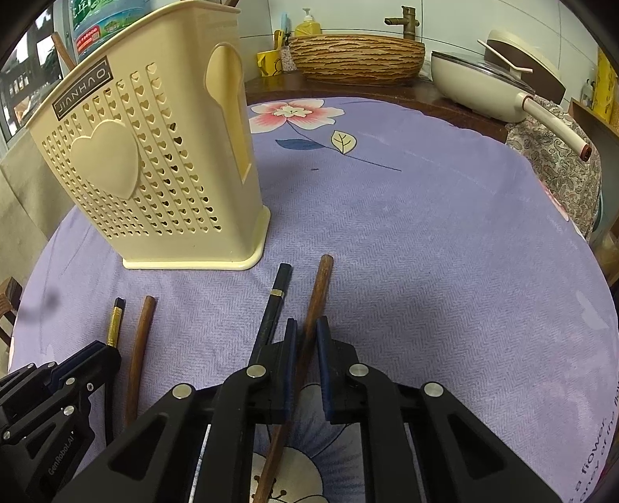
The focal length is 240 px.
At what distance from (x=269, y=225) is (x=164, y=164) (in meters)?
0.10

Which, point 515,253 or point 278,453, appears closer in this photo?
point 278,453

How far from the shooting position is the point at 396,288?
0.14 metres

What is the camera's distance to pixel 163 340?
4.90 inches

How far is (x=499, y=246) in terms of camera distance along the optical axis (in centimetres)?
14.4

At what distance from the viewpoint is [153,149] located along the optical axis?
0.09 m

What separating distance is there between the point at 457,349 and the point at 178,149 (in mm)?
169

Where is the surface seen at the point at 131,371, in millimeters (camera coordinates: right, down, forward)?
(-110, 73, 106)

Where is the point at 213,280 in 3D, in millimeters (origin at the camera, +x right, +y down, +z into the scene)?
(-63, 19, 151)

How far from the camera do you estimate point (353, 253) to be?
0.511 feet

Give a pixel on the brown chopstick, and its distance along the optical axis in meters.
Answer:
(317, 296), 0.135 meters

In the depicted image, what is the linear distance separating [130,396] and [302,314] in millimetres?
121

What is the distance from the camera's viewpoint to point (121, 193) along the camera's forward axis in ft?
0.34

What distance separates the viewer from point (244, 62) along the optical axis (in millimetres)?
633

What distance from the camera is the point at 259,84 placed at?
0.60m

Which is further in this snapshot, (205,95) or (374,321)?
(374,321)

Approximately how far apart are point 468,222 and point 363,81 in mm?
493

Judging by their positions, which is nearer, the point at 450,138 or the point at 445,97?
the point at 450,138
